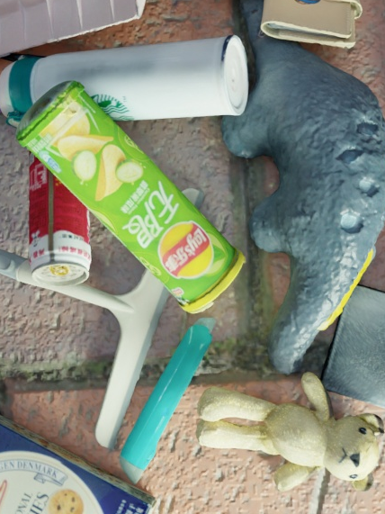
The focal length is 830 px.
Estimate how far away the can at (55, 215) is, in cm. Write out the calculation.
Edges: (37, 159), (42, 283)
True size across the line of sight ≈ 11.0 cm
Size in the image = √((42 - 37)² + (283 - 159)²) = 124 px
Distance from the camera = focal length · true size / size in the image = 830 · 11.0 / 124 = 73.6 cm
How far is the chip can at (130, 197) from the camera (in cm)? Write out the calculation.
Edges: (37, 100), (224, 290)
True size across the line of sight ≈ 22.6 cm
Size in the image = √((224 - 37)² + (290 - 100)²) = 267 px
Distance from the camera = focal length · true size / size in the image = 830 · 22.6 / 267 = 70.3 cm
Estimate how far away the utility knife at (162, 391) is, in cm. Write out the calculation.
Edges: (205, 317), (126, 475)
True size across the line of sight ≈ 15.7 cm
Size in the image = √((205 - 126)² + (475 - 317)²) = 177 px
Distance from the camera = focal length · true size / size in the image = 830 · 15.7 / 177 = 73.6 cm
